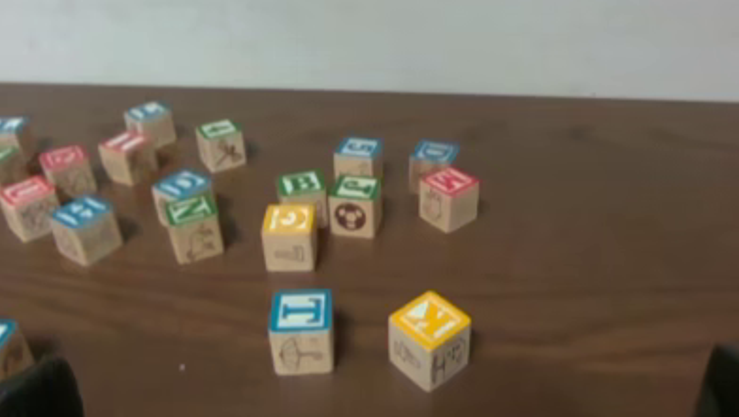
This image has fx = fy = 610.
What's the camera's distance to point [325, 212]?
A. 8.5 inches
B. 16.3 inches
B
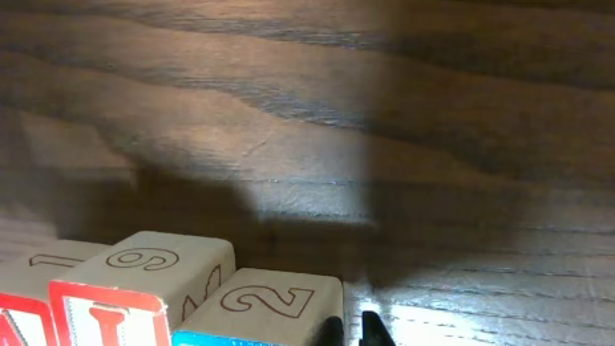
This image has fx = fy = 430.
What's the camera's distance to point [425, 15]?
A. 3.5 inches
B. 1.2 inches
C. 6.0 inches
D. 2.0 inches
A
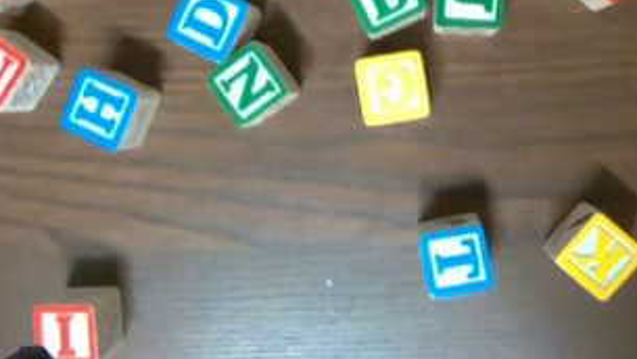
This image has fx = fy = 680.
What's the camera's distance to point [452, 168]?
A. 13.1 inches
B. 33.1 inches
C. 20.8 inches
A
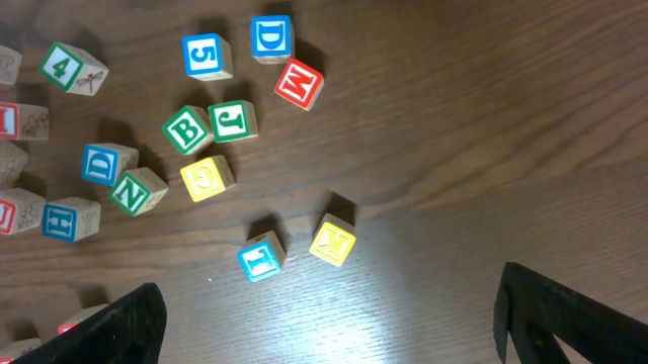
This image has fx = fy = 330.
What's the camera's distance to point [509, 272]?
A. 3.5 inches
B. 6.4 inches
A
